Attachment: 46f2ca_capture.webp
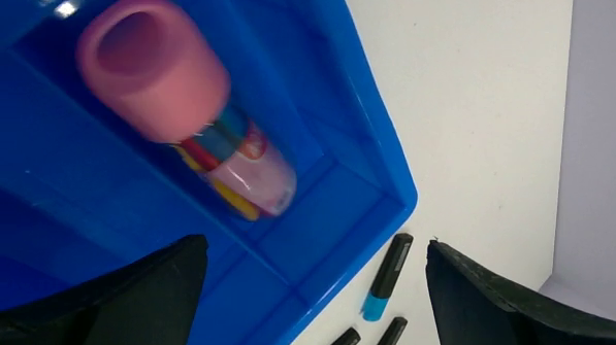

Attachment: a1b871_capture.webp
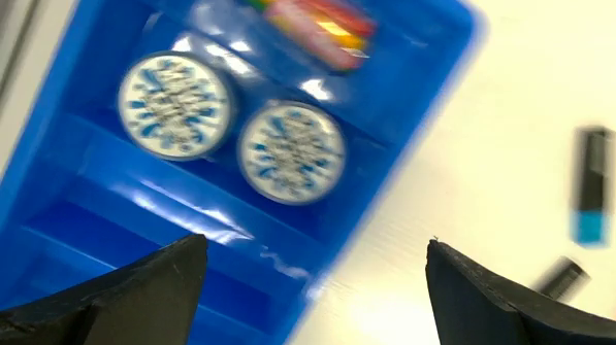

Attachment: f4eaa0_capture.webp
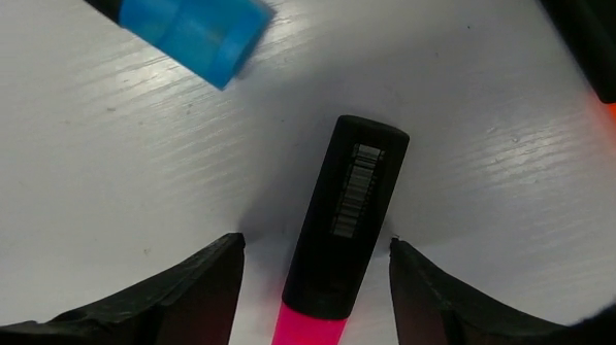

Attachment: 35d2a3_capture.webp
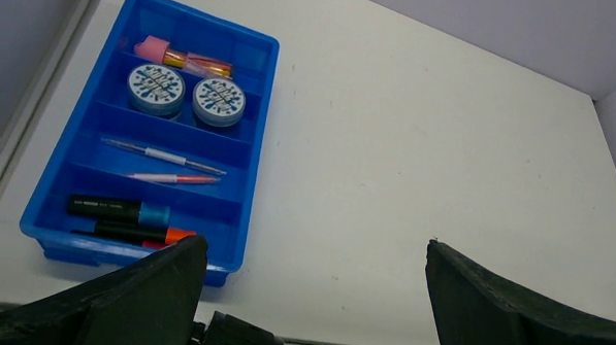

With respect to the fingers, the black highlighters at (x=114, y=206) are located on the left.
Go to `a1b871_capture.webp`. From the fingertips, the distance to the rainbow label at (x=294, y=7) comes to 17.7 cm.
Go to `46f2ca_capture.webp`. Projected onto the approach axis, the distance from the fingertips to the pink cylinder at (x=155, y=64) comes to 5.1 cm.
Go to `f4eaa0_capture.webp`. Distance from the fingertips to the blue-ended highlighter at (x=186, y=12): 8.6 cm.
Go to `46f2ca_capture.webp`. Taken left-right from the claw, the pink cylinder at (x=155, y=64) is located 5.9 cm left.
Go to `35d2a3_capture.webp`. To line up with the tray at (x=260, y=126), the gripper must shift left.
